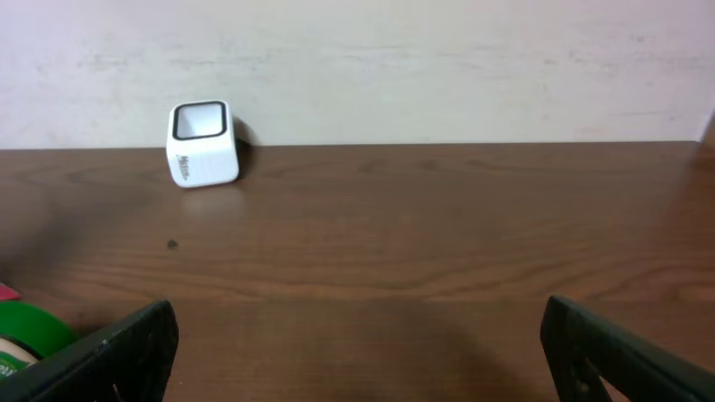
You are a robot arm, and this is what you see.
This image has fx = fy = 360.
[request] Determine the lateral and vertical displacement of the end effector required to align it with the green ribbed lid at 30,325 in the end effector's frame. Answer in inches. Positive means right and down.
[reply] -8.2, 3.9
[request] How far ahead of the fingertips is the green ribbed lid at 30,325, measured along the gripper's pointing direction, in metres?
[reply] 0.103
